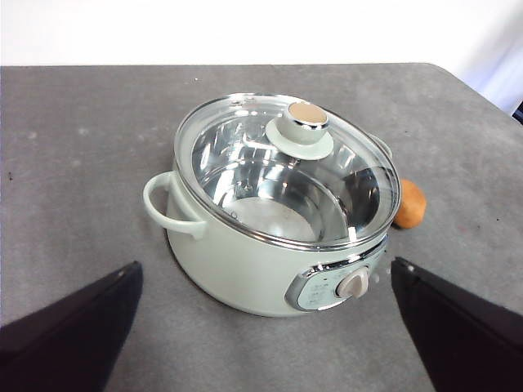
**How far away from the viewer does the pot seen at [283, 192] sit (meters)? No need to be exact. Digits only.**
0.50

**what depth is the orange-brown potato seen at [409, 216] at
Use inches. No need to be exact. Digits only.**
21

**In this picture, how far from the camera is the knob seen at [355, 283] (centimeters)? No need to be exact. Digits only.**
35

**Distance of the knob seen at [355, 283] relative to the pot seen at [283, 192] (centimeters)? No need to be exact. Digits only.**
19

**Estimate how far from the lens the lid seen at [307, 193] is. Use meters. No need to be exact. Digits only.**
0.49

